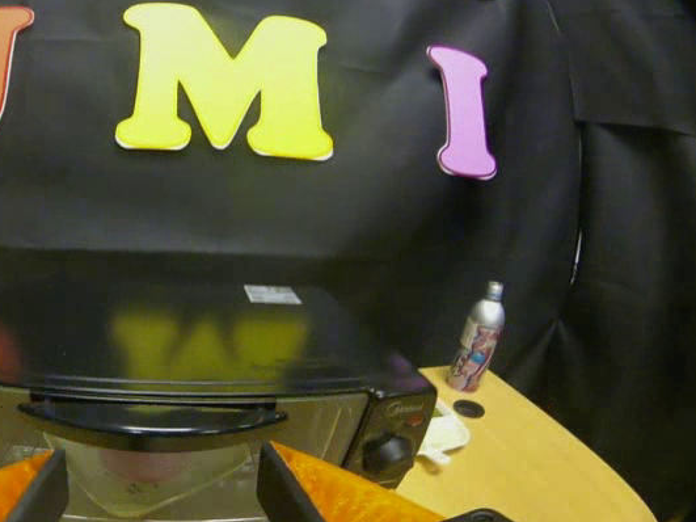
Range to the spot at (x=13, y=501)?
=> 7.1 centimeters
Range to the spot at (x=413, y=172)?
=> 76.8 centimeters
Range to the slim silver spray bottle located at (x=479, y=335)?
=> 64.2 centimeters
